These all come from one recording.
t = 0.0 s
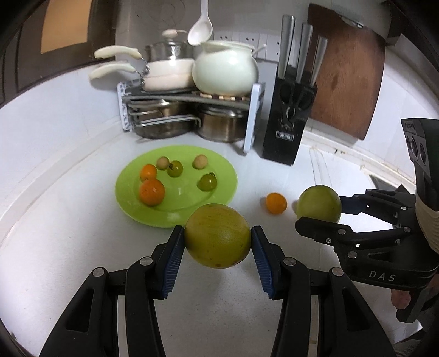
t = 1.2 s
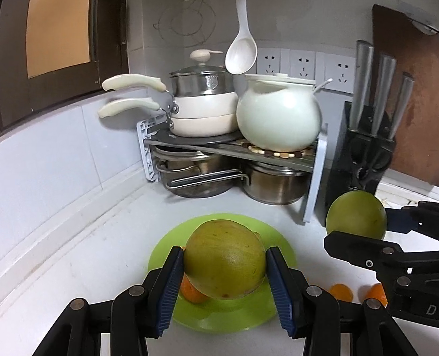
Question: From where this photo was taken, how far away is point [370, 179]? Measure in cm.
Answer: approximately 28.2cm

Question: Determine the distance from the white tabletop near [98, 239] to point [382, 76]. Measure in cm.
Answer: approximately 53.8cm

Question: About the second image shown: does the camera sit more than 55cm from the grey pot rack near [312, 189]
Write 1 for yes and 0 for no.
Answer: 0

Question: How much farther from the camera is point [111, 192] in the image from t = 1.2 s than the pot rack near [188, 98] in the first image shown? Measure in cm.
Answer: 9.8cm

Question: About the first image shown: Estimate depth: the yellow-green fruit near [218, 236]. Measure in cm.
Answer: approximately 10.2cm

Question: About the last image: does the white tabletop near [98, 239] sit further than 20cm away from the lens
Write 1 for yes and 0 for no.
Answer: 1

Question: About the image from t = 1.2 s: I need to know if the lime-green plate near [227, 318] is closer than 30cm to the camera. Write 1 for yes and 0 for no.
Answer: 1

